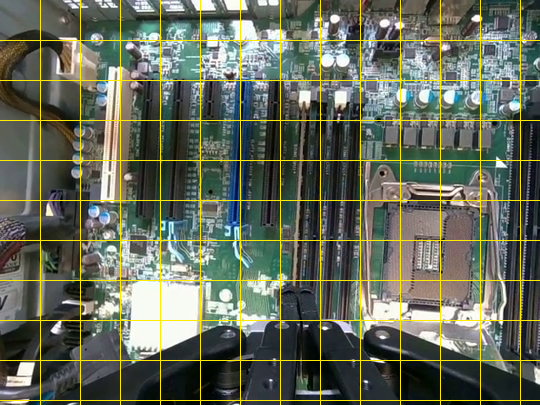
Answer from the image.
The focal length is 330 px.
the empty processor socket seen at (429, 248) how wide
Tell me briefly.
About 48 millimeters, judging by the image.

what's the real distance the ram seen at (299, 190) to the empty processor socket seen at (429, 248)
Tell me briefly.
About 84 millimeters.

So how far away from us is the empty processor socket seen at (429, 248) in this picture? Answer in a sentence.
I'd estimate 195 millimeters.

